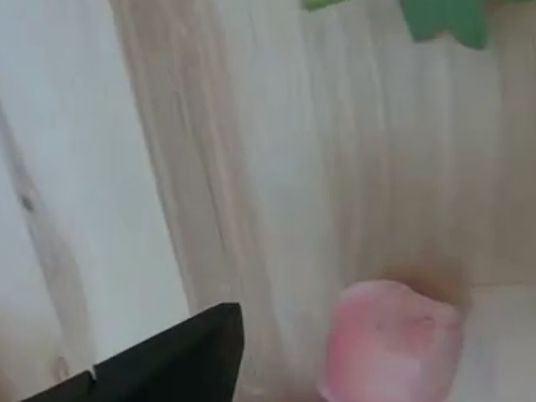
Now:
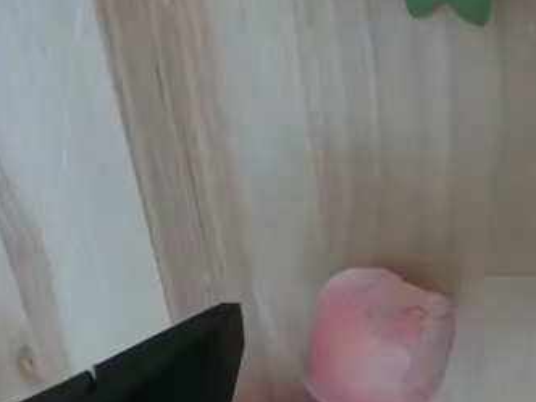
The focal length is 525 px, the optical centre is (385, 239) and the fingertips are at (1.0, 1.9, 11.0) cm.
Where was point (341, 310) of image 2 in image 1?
[355, 321]
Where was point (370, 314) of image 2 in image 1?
[383, 324]
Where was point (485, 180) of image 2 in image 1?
[487, 191]
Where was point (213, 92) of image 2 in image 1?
[231, 116]
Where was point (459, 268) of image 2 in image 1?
[467, 276]
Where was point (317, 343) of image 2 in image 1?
[333, 352]
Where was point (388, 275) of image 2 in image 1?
[399, 286]
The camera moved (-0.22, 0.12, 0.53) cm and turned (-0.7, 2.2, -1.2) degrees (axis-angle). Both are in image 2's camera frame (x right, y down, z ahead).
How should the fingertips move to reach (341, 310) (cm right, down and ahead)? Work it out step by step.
Same point in image 1: (355, 321)
Lens distortion: small
Without the rotation = (355, 321) rotated by (0.7, -2.2, 1.2) degrees = (333, 314)
Disparity in x = 333 - 341 = -8 px, too small to triangulate
Depth ≈ 10.5 cm
Right of the camera = (x - centre x) · depth / focal length = (341 - 385) · 10.5 / 525 = -0.9 cm
Down from the camera = (y - centre y) · depth / focal length = (310 - 239) · 10.5 / 525 = 1.4 cm
Offset = (right, down, depth) - fingertips = (-0.9, 1.4, 10.5) - (1.0, 1.9, 11.0) = (-1.9, -0.5, -0.5) cm
Would closing now pinch that exact spot? yes
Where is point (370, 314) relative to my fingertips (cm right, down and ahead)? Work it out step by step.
Same point in image 1: (383, 324)
Lens distortion: small
Without the rotation = (383, 324) rotated by (0.7, -2.2, 1.2) degrees = (361, 317)
Disparity in x = 361 - 370 = -9 px, too small to triangulate
Depth ≈ 10.3 cm
Right of the camera = (x - centre x) · depth / focal length = (370 - 385) · 10.3 / 525 = -0.3 cm
Down from the camera = (y - centre y) · depth / focal length = (314 - 239) · 10.3 / 525 = 1.5 cm
Offset = (right, down, depth) - fingertips = (-0.3, 1.5, 10.3) - (1.0, 1.9, 11.0) = (-1.3, -0.4, -0.7) cm
Would closing now pinch that exact spot? yes
